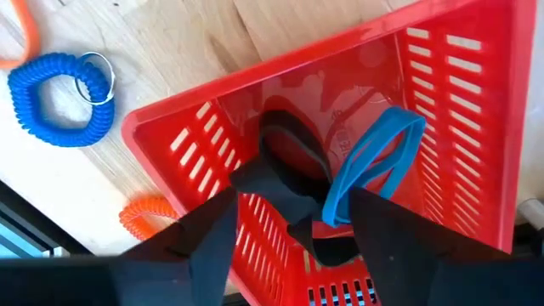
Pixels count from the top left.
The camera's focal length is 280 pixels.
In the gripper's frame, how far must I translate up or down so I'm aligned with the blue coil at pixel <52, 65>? up 49 mm
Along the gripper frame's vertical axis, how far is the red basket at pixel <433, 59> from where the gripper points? up 52 mm
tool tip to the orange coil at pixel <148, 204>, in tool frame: left 89 mm / down 37 mm / forward 56 mm
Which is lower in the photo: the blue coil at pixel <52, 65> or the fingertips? the fingertips
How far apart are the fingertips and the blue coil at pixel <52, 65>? around 126 mm
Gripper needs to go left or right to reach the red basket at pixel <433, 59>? right
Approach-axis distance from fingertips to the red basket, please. around 11 mm
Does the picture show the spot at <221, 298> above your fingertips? no
